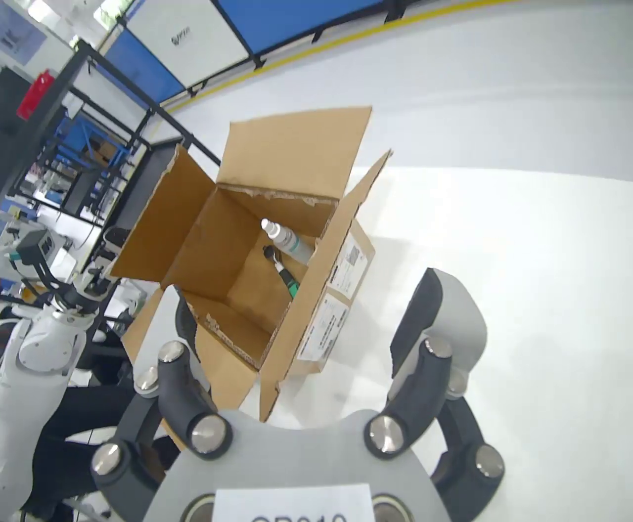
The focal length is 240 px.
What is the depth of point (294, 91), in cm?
203.1
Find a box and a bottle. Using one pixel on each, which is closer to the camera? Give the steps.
Box: pixel (199, 236), depth ≈ 47.2 cm
Bottle: pixel (282, 236), depth ≈ 40.2 cm
Compare the depths: 40.2 < 47.2
Answer: bottle
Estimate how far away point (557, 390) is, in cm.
25.3
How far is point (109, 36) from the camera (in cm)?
264.3
